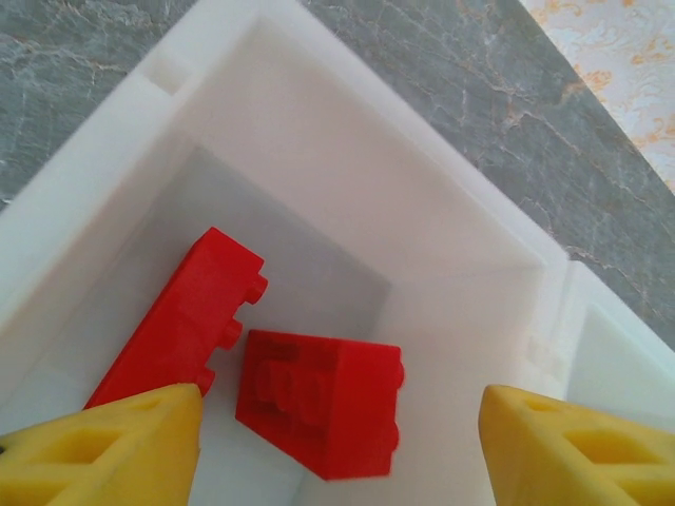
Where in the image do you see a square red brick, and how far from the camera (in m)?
(322, 401), 0.099 m

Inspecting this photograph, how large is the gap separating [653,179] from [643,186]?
1.9 centimetres

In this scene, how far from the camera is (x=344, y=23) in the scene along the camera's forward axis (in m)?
0.198

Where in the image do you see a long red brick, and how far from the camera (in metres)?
(180,317), 0.112 metres

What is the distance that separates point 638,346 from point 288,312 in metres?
0.123

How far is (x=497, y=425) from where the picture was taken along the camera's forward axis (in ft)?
0.278

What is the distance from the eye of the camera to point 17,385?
11.6 cm

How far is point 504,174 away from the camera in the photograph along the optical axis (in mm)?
239

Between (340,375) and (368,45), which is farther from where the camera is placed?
(368,45)

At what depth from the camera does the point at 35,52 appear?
0.134m

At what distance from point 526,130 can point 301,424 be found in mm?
229

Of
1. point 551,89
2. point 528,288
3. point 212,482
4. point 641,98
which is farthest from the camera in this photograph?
point 641,98

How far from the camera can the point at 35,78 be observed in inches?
5.24

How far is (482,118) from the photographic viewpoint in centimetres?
23.7

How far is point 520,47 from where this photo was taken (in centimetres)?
26.6

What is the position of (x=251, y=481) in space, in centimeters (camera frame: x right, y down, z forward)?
(-3.2, 8.2, 14.5)

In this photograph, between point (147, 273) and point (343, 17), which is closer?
point (147, 273)

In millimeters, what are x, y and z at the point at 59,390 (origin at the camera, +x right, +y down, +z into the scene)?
(-85, 42, 122)

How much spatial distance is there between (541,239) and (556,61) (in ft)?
0.733
